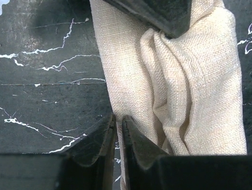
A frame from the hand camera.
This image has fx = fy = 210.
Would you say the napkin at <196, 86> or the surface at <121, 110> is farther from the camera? The surface at <121, 110>
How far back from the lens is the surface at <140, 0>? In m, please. 0.080 m
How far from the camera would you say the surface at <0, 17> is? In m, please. 0.140 m
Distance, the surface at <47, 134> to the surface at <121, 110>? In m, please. 0.062 m
